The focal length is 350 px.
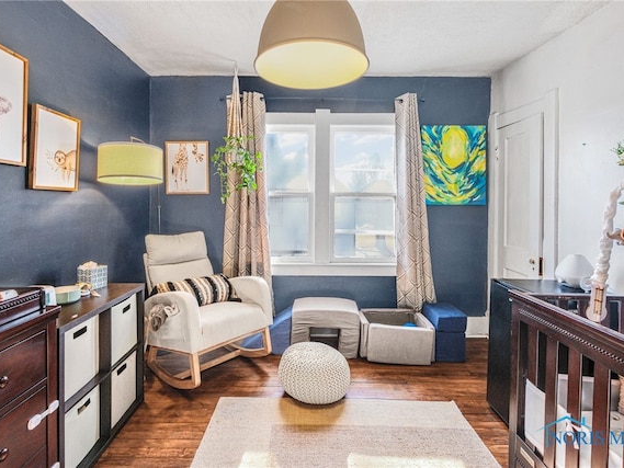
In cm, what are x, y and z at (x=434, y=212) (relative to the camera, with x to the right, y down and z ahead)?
(118, -21, 332)

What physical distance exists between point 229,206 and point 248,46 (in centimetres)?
131

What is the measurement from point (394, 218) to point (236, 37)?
80.7 inches

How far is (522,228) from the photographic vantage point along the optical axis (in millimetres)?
2872

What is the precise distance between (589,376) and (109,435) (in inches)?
93.2

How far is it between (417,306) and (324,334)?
0.89 metres

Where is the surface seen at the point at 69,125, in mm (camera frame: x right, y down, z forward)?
(-1458, -653, 2069)

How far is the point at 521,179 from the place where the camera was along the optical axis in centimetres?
286

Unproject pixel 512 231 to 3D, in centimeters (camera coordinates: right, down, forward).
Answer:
(174, -2, 300)

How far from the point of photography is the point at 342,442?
180cm

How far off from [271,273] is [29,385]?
6.97 ft

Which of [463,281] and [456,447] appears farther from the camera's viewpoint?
[463,281]

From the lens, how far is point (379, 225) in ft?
11.1

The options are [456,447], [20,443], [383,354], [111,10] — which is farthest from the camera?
[383,354]

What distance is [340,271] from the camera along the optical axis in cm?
331

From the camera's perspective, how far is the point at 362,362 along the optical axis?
9.21 feet

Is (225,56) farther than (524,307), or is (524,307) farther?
(225,56)

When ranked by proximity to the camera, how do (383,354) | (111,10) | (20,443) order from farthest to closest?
(383,354)
(111,10)
(20,443)

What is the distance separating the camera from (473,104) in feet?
10.8

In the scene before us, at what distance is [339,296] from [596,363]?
2431 mm

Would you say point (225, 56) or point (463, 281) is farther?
point (463, 281)

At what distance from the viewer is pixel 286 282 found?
334cm

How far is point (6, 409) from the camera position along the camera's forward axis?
1104 millimetres
